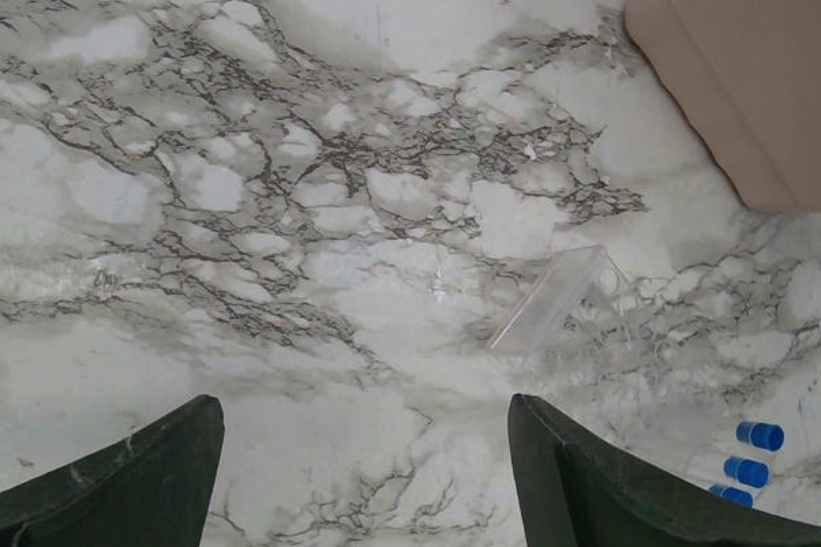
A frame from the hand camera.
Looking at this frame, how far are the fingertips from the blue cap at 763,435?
23.3 centimetres.
